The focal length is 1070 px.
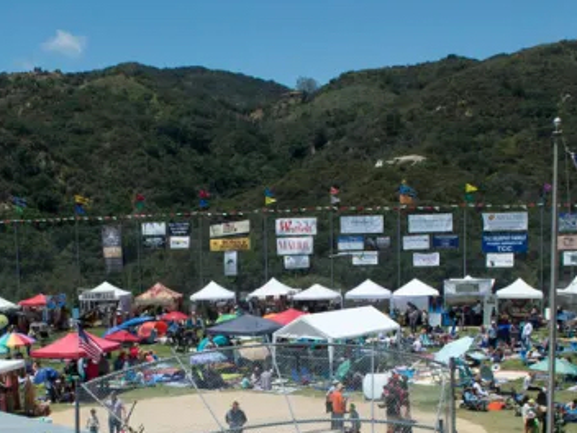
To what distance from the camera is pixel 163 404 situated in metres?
12.0

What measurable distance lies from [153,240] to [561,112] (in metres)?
43.4

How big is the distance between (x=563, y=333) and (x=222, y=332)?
12.1 meters

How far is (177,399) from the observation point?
12.1 metres

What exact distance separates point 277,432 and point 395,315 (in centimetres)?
2599

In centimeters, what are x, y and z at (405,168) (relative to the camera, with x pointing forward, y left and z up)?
(6897, -740, 308)

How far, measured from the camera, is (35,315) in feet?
129

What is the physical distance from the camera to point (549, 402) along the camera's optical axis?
417 inches

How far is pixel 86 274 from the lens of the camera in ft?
166

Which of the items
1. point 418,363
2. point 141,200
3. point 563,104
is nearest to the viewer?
point 418,363

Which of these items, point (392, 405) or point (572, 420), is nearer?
point (392, 405)

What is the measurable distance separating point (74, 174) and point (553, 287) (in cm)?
6974

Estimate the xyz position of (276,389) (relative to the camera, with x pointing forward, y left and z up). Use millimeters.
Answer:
(11929, 141, -1928)

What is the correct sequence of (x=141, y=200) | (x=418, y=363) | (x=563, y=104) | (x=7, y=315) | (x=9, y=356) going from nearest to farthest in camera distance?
(x=418, y=363)
(x=9, y=356)
(x=7, y=315)
(x=141, y=200)
(x=563, y=104)

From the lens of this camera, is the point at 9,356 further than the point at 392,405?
Yes

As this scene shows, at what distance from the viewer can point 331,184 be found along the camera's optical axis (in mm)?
68812

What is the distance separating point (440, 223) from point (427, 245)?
100 cm

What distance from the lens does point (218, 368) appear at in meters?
12.1

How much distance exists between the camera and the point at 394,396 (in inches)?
442

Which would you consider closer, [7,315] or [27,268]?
[7,315]

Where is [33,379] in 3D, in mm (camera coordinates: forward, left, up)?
(25384, 6165, -3959)

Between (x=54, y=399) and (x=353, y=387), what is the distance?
45.1 ft

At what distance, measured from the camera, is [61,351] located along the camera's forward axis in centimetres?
2413
